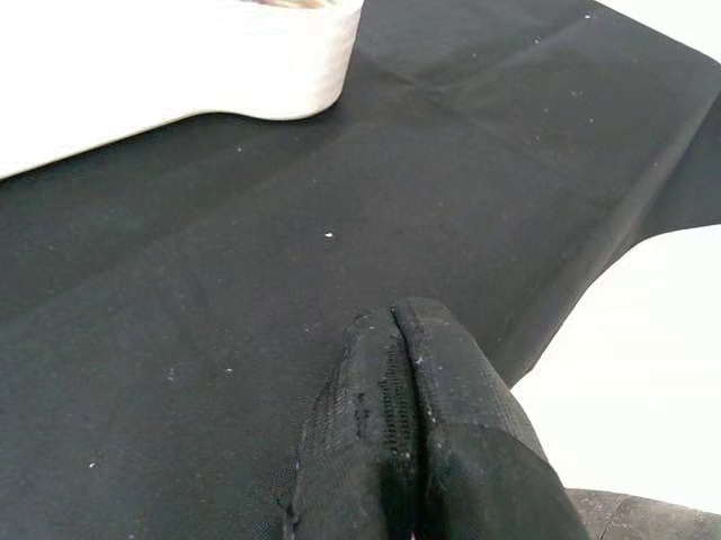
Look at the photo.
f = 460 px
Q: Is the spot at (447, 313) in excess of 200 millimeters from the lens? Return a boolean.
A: false
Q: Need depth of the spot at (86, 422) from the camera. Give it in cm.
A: The camera is 11.9 centimeters from the spot at (86, 422).
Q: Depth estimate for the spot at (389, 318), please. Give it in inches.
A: 3.2 inches, roughly.
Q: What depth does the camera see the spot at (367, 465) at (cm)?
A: The depth is 5.5 centimeters.
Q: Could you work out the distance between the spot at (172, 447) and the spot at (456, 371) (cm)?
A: Roughly 8.8 centimeters in a straight line.
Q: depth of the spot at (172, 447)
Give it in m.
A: Depth: 0.119 meters.
